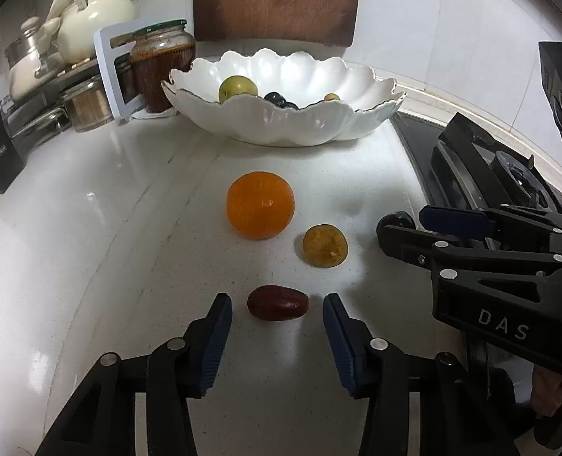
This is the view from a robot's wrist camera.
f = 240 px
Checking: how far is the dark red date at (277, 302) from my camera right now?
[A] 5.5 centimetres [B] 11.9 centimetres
[B] 11.9 centimetres
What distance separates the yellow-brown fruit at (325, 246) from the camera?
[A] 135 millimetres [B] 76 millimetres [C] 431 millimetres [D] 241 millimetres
[A] 135 millimetres
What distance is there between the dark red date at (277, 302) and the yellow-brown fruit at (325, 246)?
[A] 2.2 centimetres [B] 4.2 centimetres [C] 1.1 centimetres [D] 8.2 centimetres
[B] 4.2 centimetres
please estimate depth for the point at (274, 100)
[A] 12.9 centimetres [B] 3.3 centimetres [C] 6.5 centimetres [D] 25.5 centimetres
[D] 25.5 centimetres
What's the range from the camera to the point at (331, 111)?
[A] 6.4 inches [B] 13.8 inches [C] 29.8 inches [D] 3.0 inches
[A] 6.4 inches
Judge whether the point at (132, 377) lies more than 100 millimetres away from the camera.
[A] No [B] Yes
[A] No
